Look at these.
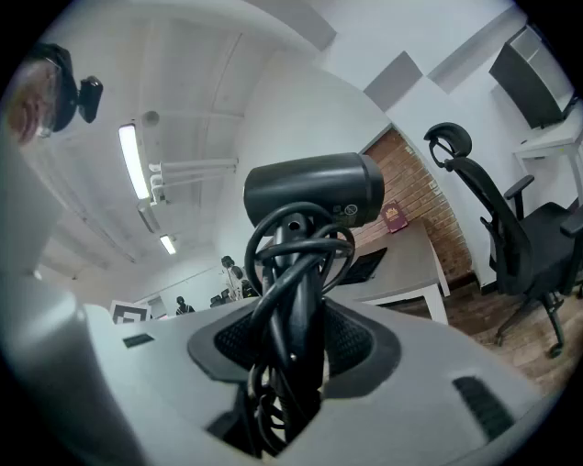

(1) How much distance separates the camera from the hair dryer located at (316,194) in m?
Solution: 0.11 m
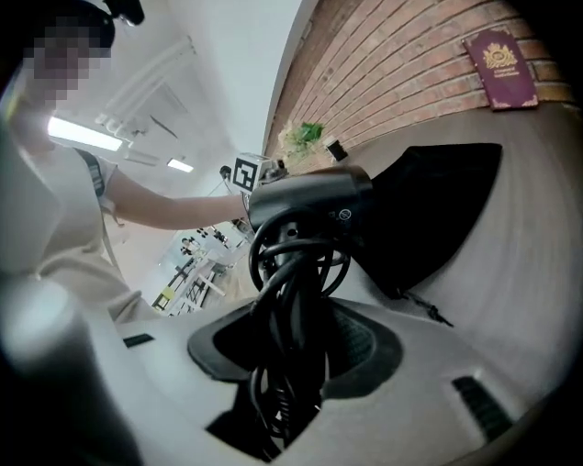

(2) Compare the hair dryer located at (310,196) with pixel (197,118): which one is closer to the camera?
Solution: the hair dryer located at (310,196)
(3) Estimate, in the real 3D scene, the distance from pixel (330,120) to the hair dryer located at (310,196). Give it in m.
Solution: 1.03 m
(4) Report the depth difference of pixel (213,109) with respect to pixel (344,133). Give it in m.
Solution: 1.38 m
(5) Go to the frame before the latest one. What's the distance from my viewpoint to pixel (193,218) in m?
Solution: 3.28 m
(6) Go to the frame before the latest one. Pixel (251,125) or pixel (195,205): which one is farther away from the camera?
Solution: pixel (195,205)
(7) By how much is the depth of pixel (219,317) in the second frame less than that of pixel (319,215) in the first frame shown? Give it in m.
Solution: 0.04 m
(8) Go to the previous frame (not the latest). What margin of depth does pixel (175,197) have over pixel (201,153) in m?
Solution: 0.48 m
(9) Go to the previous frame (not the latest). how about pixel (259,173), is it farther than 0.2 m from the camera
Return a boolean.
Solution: false
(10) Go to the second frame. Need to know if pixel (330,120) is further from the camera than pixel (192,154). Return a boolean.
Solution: false
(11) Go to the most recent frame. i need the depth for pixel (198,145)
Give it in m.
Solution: 3.11 m
